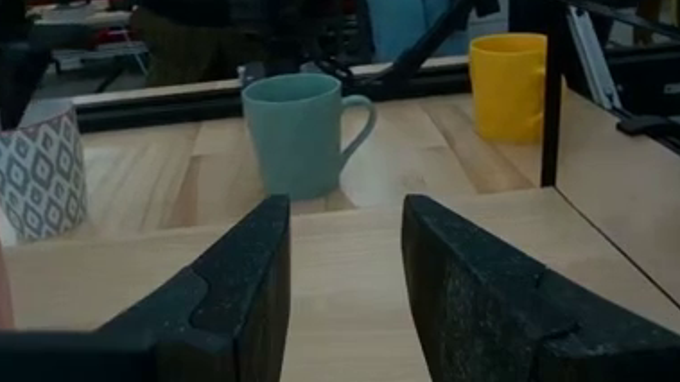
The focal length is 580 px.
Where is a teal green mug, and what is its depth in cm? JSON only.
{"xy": [296, 103], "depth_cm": 49.0}
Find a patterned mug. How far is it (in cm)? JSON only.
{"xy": [34, 153], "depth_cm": 46.3}
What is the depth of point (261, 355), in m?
0.072
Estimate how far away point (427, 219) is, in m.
0.093
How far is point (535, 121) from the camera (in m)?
0.620
